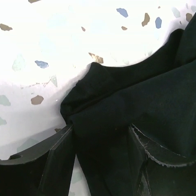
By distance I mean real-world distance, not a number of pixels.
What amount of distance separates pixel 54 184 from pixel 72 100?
7.9 centimetres

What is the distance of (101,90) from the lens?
0.531 ft

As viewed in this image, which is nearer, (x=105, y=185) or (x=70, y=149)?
(x=70, y=149)

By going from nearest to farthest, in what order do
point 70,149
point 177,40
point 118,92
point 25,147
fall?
point 70,149, point 25,147, point 118,92, point 177,40

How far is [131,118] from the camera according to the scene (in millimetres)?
155

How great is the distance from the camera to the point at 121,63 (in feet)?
0.590

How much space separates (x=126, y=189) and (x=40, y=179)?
13.3 cm

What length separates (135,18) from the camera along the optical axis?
187 millimetres

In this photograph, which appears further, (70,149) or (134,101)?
(134,101)

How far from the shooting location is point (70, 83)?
0.155 m

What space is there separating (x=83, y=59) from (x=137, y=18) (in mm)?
89

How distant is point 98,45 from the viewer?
0.548ft

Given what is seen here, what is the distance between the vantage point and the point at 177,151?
0.182 m

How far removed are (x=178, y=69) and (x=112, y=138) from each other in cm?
10.8

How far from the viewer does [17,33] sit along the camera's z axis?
13.6 cm

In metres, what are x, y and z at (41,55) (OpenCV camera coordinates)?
(-0.049, -0.038, 0.144)

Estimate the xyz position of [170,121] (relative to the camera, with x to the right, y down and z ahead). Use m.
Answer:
(0.079, 0.026, 0.168)
